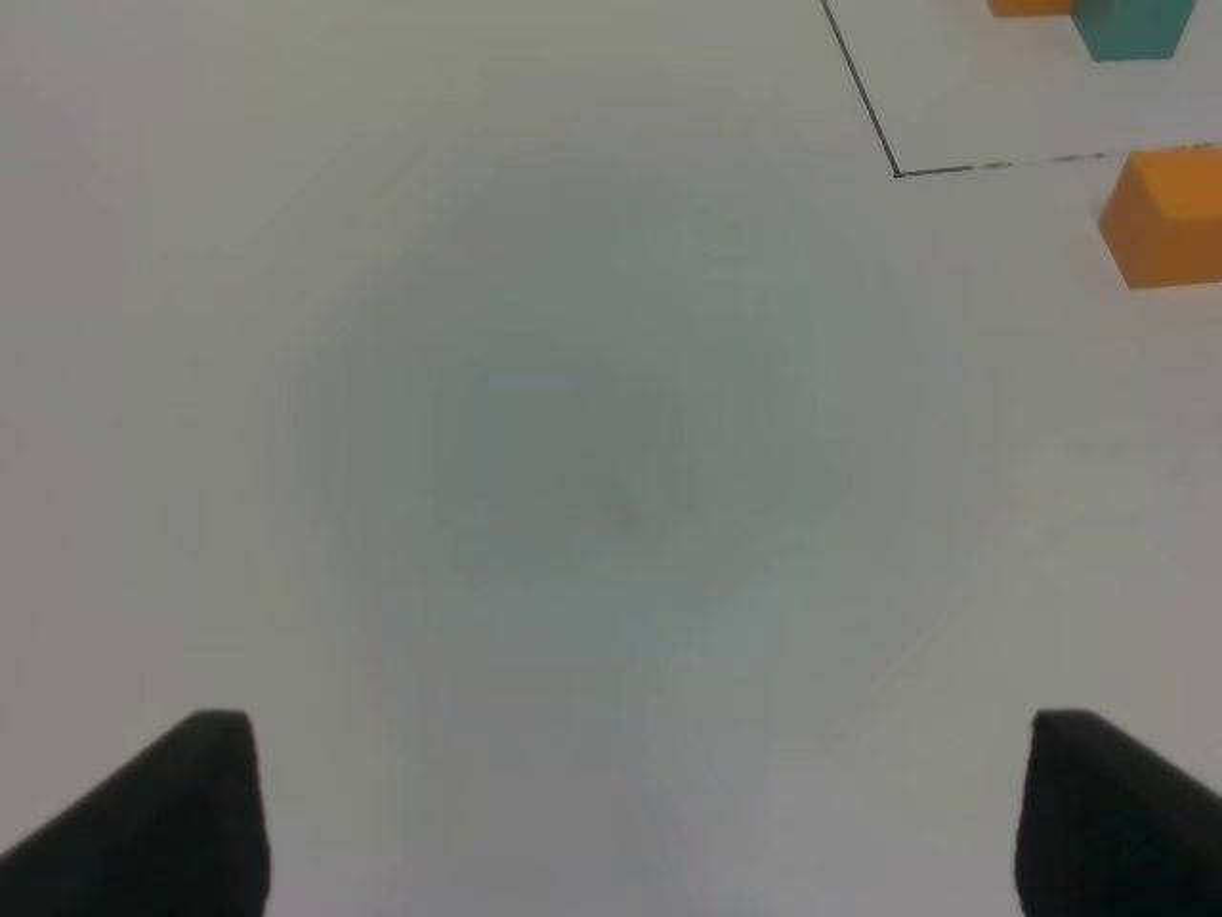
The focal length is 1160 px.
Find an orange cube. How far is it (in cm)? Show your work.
Location: (1169, 216)
Edge pixels: (1160, 149), (1160, 287)
Size in pixels = 287 − 149 = 138 px
Physical size ≈ 5.6 cm
Depth = focal length × physical size ÷ size in pixels = 1160 × 5.6 ÷ 138 = 47.1 cm
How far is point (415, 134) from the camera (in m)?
0.539
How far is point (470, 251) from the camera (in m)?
0.496
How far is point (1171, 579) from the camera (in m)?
0.404
